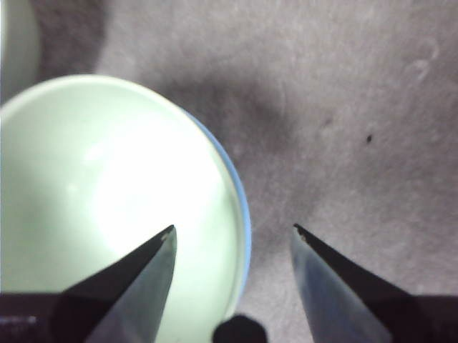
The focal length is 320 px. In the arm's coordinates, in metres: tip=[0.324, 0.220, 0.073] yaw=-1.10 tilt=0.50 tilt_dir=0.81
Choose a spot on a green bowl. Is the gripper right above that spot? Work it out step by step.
Green bowl: pixel (108, 194)
Where the gripper would land: (234, 232)
Offset right in the image ≈ -0.086 m
Offset up in the image ≈ 0.016 m
Image right, in the arm's axes = (cos(yaw), sin(yaw)) = (cos(-1.10), sin(-1.10)) = (0.454, -0.891)
Image up, in the arm's axes = (-sin(yaw), cos(yaw)) = (0.891, 0.454)
Move = offset right × image right + offset up × image up = -0.086 × (0.454, -0.891) + 0.016 × (0.891, 0.454) = (-0.025, 0.084) m
New position = tip + move = (0.324, 0.220) + (-0.025, 0.084) = (0.299, 0.304) m
Length of the move = √((-0.025)² + 0.084²) = 0.088 m
Lined up (within 0.02 m)? 0.088 ≥ 0.02, so no
